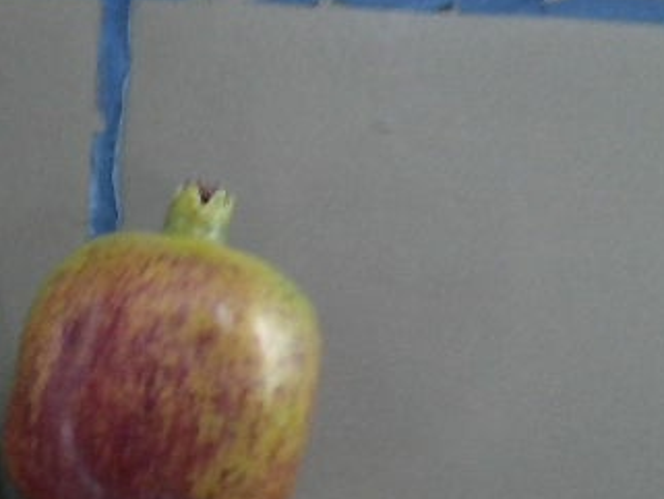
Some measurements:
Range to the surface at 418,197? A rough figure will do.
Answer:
Close to 0.28 meters.
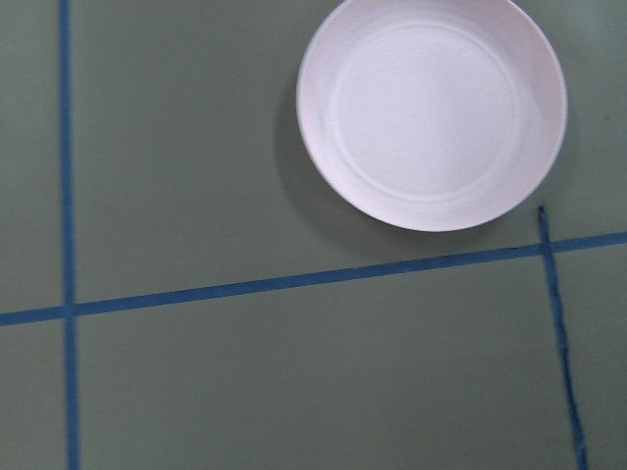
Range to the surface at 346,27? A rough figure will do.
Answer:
Close to 0.40 meters.
